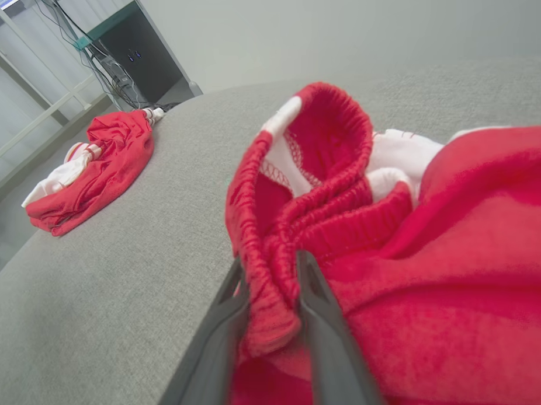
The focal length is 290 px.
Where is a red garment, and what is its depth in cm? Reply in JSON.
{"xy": [118, 164], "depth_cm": 32.3}
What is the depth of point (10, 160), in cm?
213.9
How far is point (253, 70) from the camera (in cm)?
78.5
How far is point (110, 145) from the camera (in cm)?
34.8
